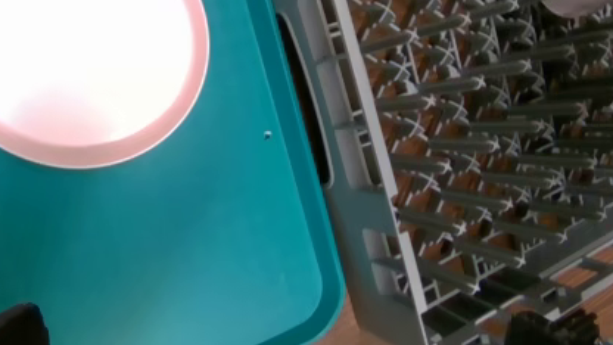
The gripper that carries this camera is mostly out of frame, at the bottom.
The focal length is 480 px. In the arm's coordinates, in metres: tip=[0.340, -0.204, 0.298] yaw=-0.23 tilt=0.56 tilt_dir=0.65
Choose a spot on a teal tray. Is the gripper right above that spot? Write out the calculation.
Teal tray: at (165, 249)
Where the gripper would land: (131, 188)
Offset right in the picture ≈ 0.027 m
Offset up in the picture ≈ -0.050 m
Picture right, in the arm's axes = (cos(yaw), sin(yaw)) = (cos(-0.23), sin(-0.23)) = (0.974, -0.228)
Picture up, in the arm's axes = (-sin(yaw), cos(yaw)) = (0.228, 0.974)
Move = offset right * picture right + offset up * picture up = 0.027 * (0.974, -0.228) + (-0.050) * (0.228, 0.974) = (0.015, -0.055) m
Goal = tip + move = (0.340, -0.204) + (0.015, -0.055) = (0.355, -0.259) m
Distance to move = sqrt(0.015^2 + (-0.055)^2) = 0.057 m
Lined up (within 0.02 m)? 0.057 >= 0.02, so no
